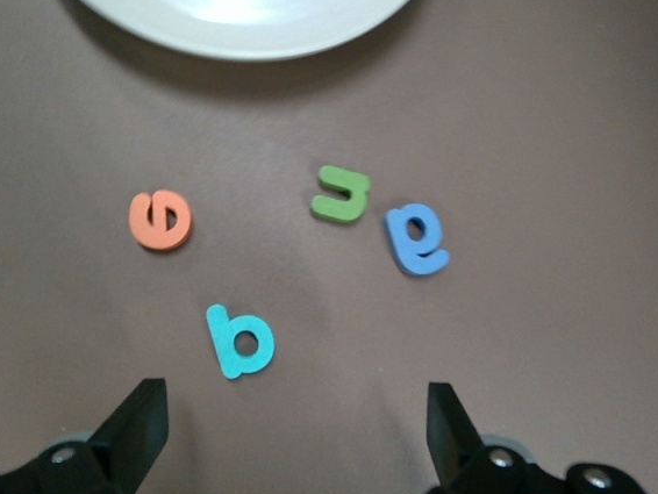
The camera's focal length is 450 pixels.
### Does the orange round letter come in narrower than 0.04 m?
yes

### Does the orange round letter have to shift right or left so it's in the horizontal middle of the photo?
right

